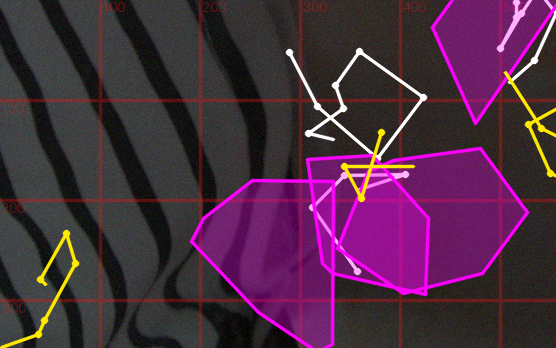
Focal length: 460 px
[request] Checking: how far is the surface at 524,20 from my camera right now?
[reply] About 7.9 cm.
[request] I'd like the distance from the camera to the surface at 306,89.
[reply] About 9.3 cm.
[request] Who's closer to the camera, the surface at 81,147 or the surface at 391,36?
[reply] The surface at 391,36.
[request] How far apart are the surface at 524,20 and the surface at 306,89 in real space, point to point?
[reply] About 4.1 cm.
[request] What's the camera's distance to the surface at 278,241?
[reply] About 10.5 cm.
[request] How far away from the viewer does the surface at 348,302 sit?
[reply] About 11.1 cm.
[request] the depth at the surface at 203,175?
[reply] About 10.4 cm.
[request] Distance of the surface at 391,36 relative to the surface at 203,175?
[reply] About 4.9 cm.
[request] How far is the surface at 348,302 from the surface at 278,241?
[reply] About 2.1 cm.
